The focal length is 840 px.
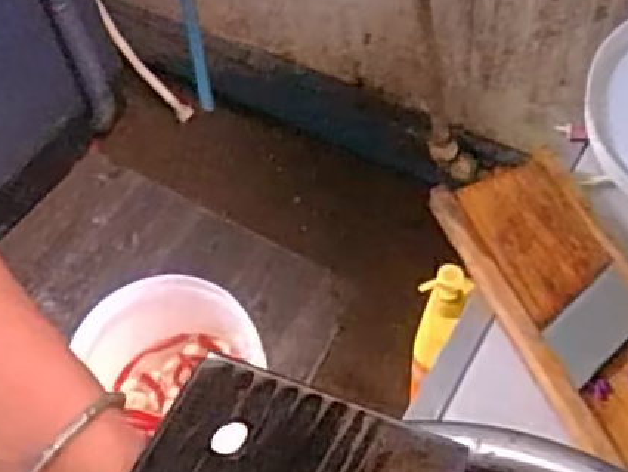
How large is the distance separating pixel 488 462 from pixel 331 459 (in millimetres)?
221

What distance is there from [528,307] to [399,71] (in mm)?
632

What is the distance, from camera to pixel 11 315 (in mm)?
308

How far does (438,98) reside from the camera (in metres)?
1.140

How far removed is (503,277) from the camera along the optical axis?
1.924 feet

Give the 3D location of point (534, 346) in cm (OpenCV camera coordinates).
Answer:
(14.5, 7.1, 56.7)

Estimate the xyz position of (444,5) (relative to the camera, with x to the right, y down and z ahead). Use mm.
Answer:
(160, -284, 1005)

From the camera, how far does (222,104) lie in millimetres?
1428

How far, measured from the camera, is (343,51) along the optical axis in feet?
3.873

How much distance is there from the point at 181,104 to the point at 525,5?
0.701 m

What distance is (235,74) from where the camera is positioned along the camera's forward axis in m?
1.355

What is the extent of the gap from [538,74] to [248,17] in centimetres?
46.4

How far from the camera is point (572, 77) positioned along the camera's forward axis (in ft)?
3.223

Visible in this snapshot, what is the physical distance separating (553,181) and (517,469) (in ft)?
0.851

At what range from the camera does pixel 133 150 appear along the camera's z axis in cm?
150.0

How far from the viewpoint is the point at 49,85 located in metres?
1.242

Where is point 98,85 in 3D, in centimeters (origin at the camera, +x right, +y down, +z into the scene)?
(-34.8, -24.4, 133.4)
